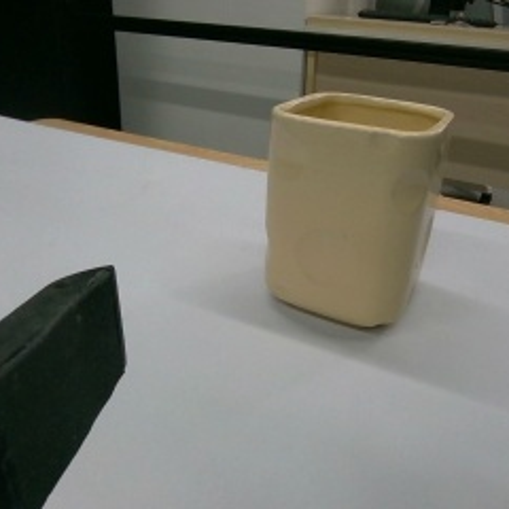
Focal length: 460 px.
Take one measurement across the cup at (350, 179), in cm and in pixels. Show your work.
Real size ≈ 13.1 cm
Edges: (326, 317), (366, 96)
Size in the image = √((366 − 326)² + (317 − 96)²) = 225 px
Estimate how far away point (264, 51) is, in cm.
148.1
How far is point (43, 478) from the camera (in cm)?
6.6
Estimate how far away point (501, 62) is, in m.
0.956
